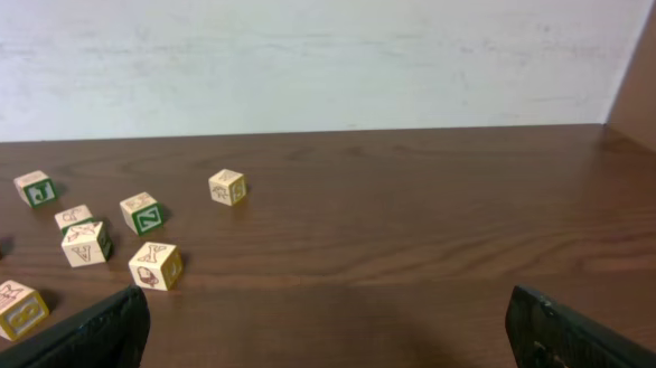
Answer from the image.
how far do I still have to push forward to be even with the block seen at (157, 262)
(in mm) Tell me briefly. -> 180 millimeters.
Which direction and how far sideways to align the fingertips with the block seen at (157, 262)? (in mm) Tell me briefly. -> 141 millimeters to the left, approximately.
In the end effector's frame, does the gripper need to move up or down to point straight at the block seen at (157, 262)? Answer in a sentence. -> Move the gripper down.
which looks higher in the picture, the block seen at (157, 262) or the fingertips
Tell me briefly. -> In the picture, the block seen at (157, 262) appears higher than the fingertips.
